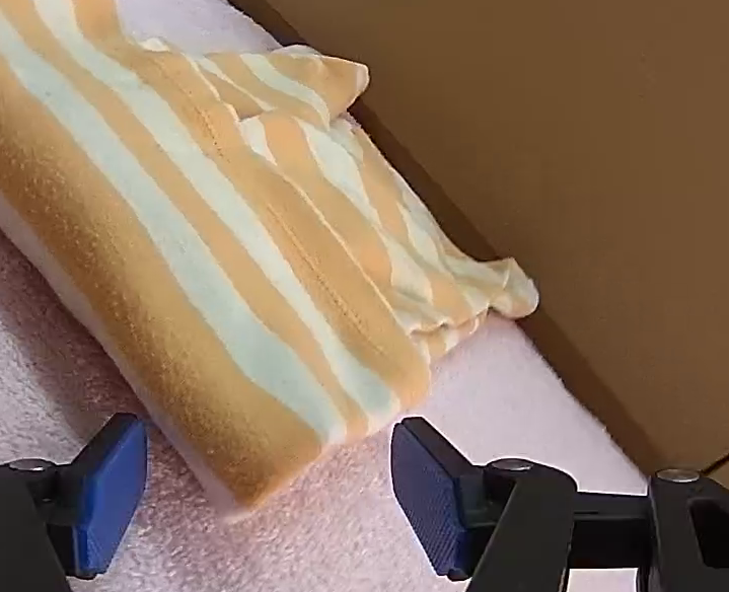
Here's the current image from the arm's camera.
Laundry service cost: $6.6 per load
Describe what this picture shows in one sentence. A folded orange and pale striped cloth item lies on a fuzzy pale pink surface beside a plain brown panel, with a gripper's two black and blue fingers at the bottom edge.
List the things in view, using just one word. Fabric, panel, gripper
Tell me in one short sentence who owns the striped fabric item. I can't tell who owns it from the photo.
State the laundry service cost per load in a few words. $6.6 per load
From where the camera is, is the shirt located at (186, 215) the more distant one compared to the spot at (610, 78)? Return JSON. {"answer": false}
